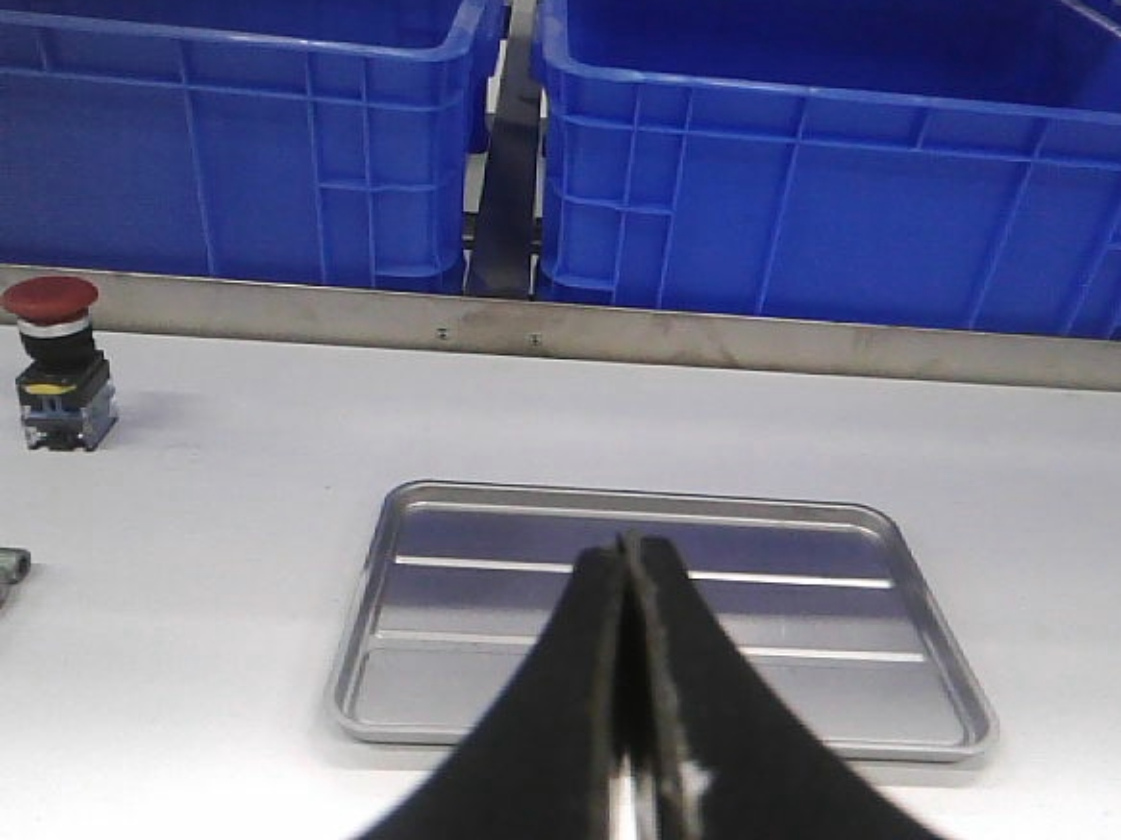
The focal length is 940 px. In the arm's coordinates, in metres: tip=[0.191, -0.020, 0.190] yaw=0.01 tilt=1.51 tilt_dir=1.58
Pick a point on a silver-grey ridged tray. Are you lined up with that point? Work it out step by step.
Silver-grey ridged tray: at (814, 585)
Where the gripper would land if lowered straight down: below the image
Gap right in the image ≈ 0.095 m
Gap up in the image ≈ 0.245 m
Image right, in the arm's axes = (cos(yaw), sin(yaw)) = (cos(0.01), sin(0.01)) = (1.000, 0.010)
Image up, in the arm's axes = (-sin(yaw), cos(yaw)) = (-0.010, 1.000)
Move = gap right * image right + gap up * image up = 0.095 * (1.000, 0.010) + 0.245 * (-0.010, 1.000) = (0.093, 0.246) m
Goal = tip + move = (0.191, -0.020) + (0.093, 0.246) = (0.284, 0.226) m
Distance to move = sqrt(0.093^2 + 0.246^2) = 0.263 m
Lined up (within 0.02 m)? 0.263 >= 0.02, so no
